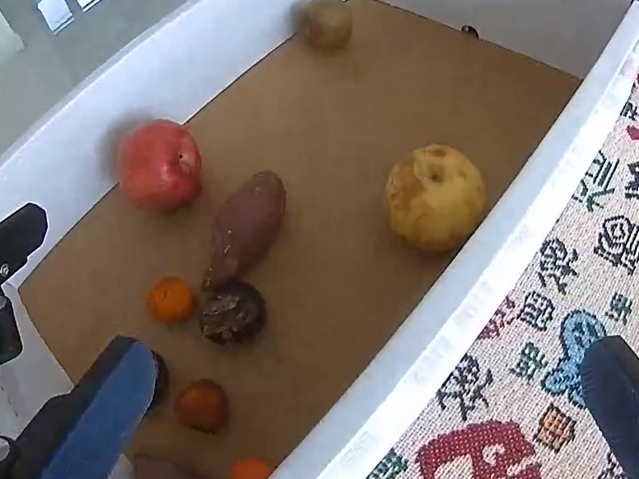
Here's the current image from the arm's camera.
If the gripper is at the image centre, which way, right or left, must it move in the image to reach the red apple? Left.
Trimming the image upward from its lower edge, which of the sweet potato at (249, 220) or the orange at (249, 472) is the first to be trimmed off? The orange.
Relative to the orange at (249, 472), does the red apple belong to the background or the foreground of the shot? The background.
